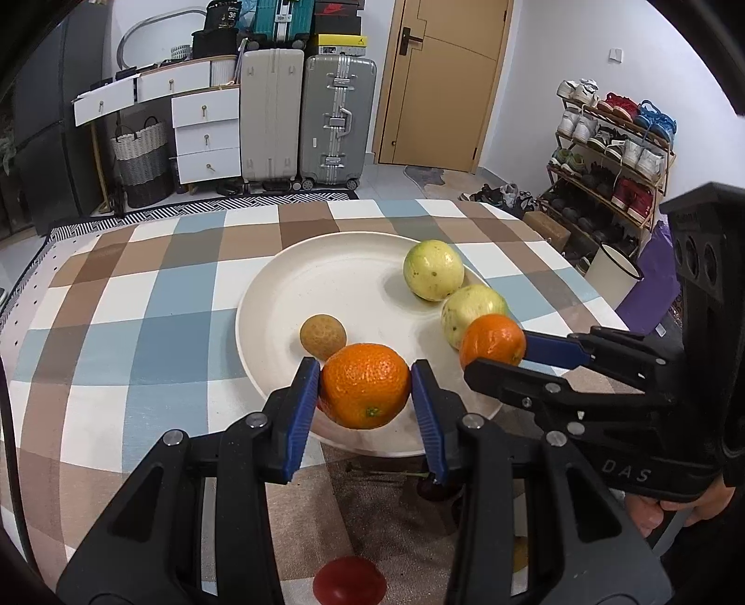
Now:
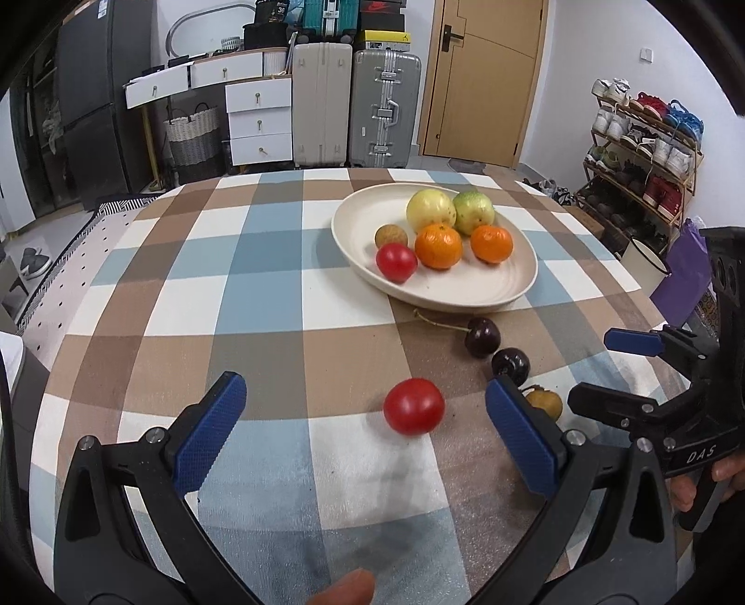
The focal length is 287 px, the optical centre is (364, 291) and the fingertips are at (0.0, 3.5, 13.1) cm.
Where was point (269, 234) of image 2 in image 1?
[174, 319]
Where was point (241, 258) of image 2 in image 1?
[142, 358]
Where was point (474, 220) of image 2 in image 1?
[437, 284]
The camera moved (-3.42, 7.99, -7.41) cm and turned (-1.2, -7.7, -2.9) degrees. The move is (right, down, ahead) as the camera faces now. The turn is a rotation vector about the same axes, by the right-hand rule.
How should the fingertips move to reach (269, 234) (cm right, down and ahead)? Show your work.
Same point in image 1: (174, 319)
Lens distortion: too large to triangulate
Depth ≈ 31.8 cm
Right of the camera ≈ -11.1 cm
Down from the camera ≈ -6.7 cm
From the fingertips = (right, down, depth) - fingertips = (-11.1, -6.7, 31.8) - (0.0, 3.5, 13.1) = (-11.1, -10.2, 18.7) cm
Between the fingers? no
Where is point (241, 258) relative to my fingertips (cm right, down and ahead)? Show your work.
Same point in image 1: (142, 358)
Lens distortion: too large to triangulate
Depth ≈ 28.4 cm
Right of the camera ≈ -13.1 cm
Down from the camera ≈ -3.6 cm
From the fingertips = (right, down, depth) - fingertips = (-13.1, -3.6, 28.4) - (0.0, 3.5, 13.1) = (-13.1, -7.1, 15.3) cm
Between the fingers? no
